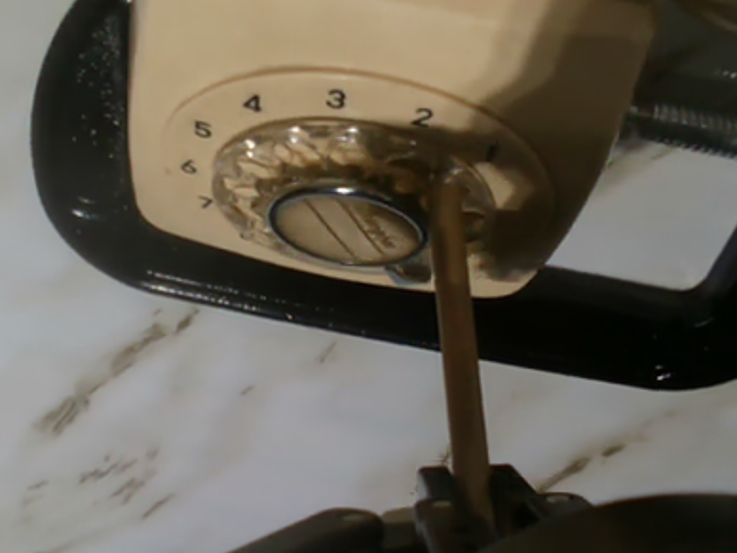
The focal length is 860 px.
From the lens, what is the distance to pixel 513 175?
219mm

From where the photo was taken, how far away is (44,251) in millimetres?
352

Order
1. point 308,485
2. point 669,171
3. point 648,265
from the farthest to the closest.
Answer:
point 308,485 > point 648,265 > point 669,171

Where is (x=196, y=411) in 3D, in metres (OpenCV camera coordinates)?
(-0.082, 0.065, 0.406)

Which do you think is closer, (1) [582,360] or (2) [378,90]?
(2) [378,90]

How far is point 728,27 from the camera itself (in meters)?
0.202

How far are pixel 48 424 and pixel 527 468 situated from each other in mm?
235

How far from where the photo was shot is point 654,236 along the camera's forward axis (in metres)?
0.334

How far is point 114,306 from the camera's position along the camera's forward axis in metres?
0.368

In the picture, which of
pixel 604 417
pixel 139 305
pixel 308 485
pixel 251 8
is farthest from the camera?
pixel 308 485

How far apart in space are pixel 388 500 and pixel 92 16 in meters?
0.276

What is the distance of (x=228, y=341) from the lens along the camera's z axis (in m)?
0.377

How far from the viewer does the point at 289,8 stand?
0.182 meters

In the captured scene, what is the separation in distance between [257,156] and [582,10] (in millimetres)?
86

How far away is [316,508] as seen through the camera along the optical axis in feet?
1.460

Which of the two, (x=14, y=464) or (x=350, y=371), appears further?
(x=14, y=464)

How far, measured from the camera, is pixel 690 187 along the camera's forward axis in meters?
0.319

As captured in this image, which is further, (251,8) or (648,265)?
(648,265)

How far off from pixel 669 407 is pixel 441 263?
0.233 meters

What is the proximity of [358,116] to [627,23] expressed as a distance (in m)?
0.062

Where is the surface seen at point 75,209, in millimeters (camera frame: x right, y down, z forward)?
(-112, -25, 323)

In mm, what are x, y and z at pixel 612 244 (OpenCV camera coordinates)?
(94, -12, 336)

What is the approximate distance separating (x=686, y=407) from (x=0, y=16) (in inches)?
12.55
